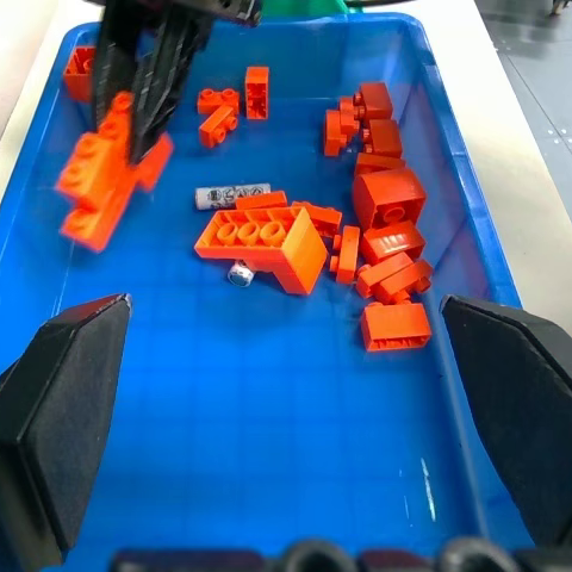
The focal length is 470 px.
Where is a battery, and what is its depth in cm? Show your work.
Pixel: (231, 194)
Opposite edges: (194, 199), (257, 194)
Span in the image = sqrt((257 - 194)^2 + (199 - 194)^2) = 63 px
Real span: about 3.9 cm
Depth = focal length * real span / span in the image = 470 * 3.9 / 63 = 29.1 cm
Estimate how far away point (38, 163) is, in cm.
24.4
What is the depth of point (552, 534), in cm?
6.7
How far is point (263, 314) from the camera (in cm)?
25.5
